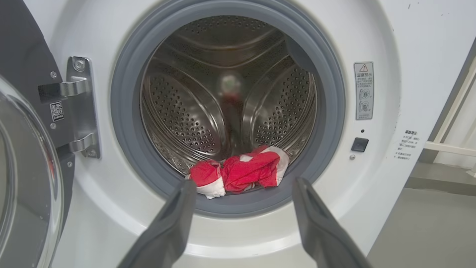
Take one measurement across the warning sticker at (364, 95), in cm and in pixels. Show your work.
True size ≈ 7.9 cm
Edge pixels: (363, 62), (365, 119)
Size in pixels = √((365 − 363)² + (119 − 62)²) = 57 px
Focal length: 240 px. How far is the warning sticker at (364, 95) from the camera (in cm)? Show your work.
Distance from the camera = focal length × true size / size in pixels = 240 × 7.9 / 57 = 33.3 cm
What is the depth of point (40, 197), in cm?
20.1
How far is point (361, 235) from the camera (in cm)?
43.5
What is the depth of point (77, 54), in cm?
29.2
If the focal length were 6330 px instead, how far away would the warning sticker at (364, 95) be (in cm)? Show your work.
Distance from the camera = focal length × true size / size in pixels = 6330 × 7.9 / 57 = 877.3 cm
